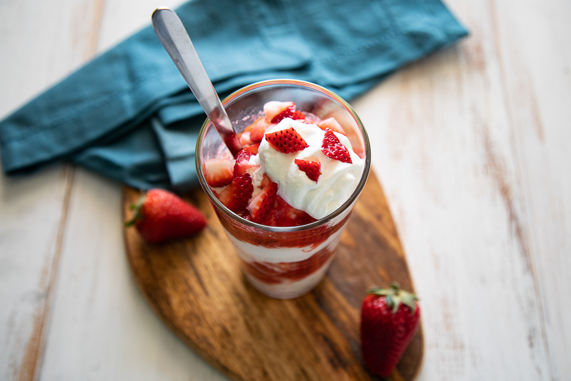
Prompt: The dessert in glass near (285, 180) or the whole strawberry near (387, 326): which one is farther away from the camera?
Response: The whole strawberry

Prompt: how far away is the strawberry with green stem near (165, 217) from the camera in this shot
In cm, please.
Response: 35.0 centimeters

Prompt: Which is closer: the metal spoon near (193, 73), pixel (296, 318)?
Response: The metal spoon near (193, 73)

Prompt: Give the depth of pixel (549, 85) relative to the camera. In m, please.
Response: 0.438 meters

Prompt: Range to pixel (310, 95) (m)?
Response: 0.306 meters

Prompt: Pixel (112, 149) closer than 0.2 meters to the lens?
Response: No

